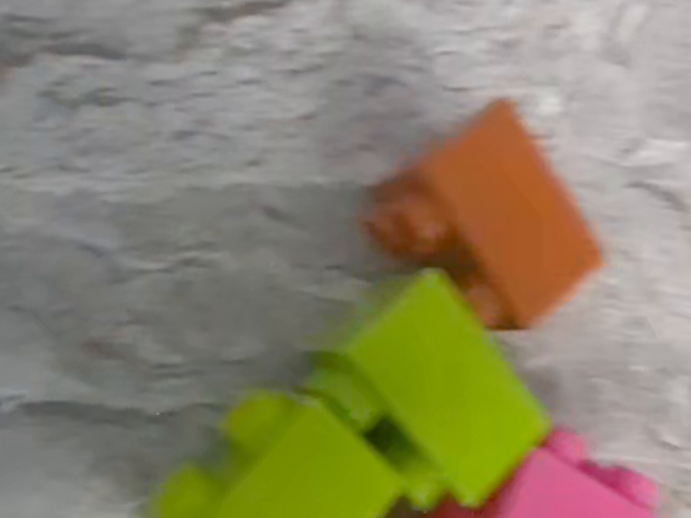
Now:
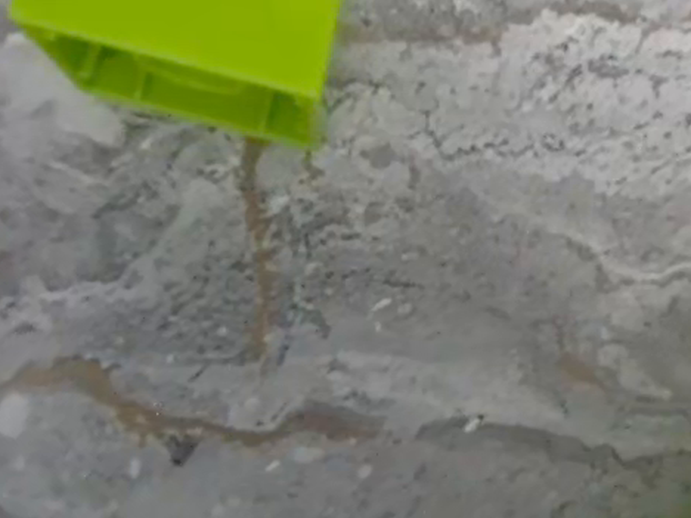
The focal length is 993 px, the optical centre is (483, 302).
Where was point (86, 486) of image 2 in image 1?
out of view
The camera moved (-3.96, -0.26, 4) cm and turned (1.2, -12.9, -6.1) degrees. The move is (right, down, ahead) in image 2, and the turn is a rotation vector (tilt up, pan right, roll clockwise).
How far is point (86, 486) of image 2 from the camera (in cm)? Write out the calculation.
Same point in image 1: out of view, so can't triangulate
Depth by eye ≈ 12.8 cm
